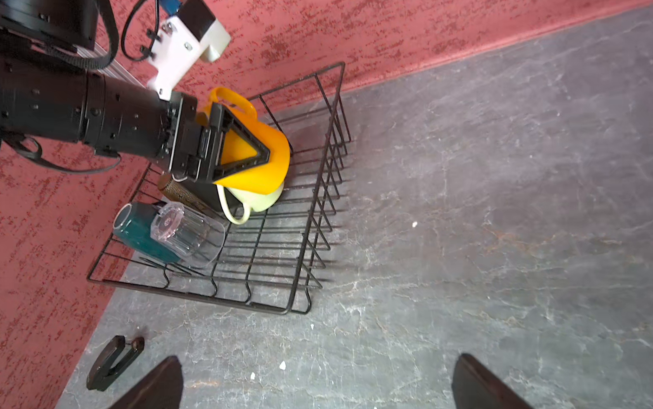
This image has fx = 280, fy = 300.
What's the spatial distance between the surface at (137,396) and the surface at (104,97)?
8.5 inches.
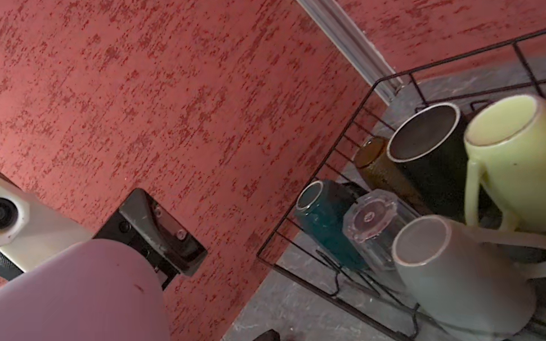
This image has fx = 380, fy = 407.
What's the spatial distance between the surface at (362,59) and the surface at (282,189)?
11.5 inches.
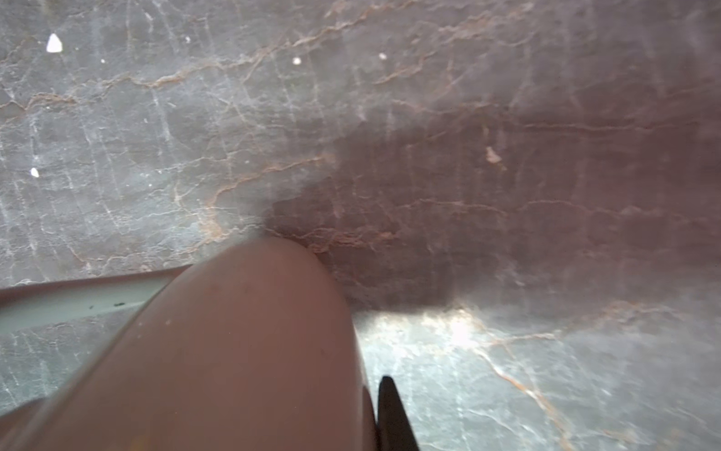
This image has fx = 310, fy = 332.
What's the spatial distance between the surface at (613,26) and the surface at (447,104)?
2.7 inches.
